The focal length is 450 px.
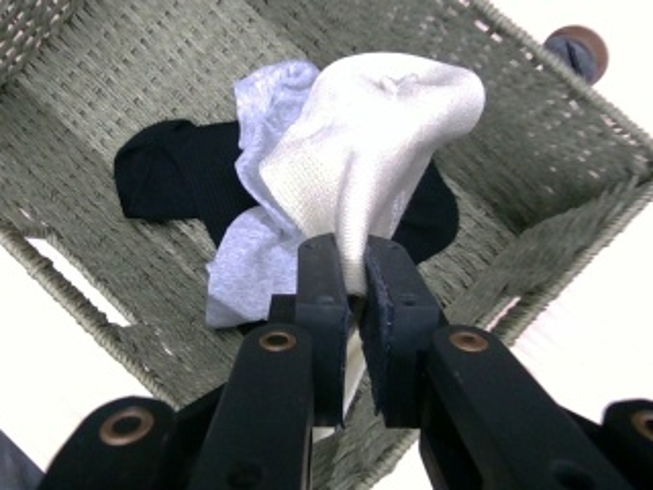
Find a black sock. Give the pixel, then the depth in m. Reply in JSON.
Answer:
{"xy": [174, 174], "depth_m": 0.324}

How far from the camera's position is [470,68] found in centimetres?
26.8

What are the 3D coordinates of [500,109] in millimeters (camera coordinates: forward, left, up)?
(280, -109, 85)

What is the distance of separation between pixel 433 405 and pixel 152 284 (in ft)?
1.009

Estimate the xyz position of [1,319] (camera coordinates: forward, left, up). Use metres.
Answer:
(0.346, 0.263, -0.060)

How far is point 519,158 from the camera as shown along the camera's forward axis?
0.311 meters

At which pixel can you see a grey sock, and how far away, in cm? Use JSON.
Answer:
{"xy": [247, 268], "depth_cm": 30.1}

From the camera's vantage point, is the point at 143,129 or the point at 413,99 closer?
the point at 413,99

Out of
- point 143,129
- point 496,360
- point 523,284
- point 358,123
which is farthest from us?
point 143,129

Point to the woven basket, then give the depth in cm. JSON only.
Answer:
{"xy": [582, 123], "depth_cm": 23.6}

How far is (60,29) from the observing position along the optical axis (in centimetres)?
34.2

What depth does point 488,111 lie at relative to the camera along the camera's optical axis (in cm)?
29.1

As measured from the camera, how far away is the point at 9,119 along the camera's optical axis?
34.2 centimetres

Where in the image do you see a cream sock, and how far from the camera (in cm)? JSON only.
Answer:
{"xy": [374, 158], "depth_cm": 9.9}

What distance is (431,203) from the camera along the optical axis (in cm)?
32.1

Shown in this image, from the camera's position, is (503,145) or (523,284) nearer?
(523,284)

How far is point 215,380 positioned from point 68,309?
104 millimetres

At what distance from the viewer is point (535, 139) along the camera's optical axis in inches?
10.94

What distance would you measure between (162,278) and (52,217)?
0.087 m

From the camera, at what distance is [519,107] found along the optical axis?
26.5cm

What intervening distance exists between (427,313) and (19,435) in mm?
402
